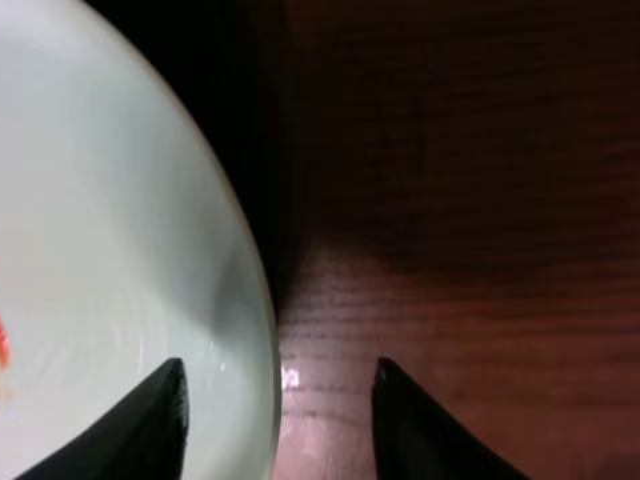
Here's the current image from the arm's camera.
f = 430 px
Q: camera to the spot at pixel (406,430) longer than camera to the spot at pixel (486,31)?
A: Nope.
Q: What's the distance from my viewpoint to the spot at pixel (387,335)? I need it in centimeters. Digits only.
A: 13.2
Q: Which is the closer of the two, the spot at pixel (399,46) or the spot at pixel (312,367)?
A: spot at pixel (399,46)
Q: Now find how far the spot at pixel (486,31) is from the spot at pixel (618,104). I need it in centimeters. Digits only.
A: 3.8
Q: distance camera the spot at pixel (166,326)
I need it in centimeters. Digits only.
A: 11.7
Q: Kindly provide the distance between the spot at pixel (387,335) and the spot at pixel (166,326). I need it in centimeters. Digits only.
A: 6.5
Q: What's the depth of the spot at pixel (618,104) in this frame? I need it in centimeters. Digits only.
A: 11.6
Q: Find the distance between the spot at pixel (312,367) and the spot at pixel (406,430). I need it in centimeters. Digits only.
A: 6.4
